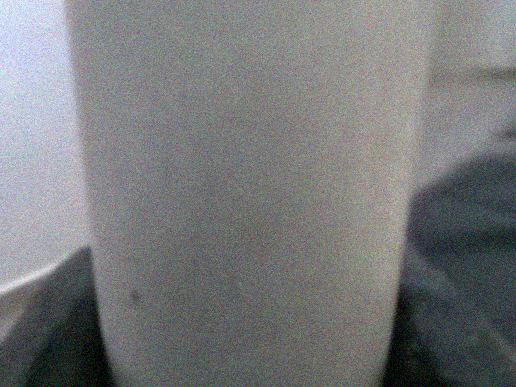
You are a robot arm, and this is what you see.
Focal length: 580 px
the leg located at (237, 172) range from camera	5.4 centimeters
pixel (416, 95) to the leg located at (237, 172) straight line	1.9 centimeters
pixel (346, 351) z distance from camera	6.3 centimeters
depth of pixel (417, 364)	6.5 centimeters
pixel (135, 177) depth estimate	5.6 centimeters
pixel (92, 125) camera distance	5.7 centimeters
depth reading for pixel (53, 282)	7.1 centimeters
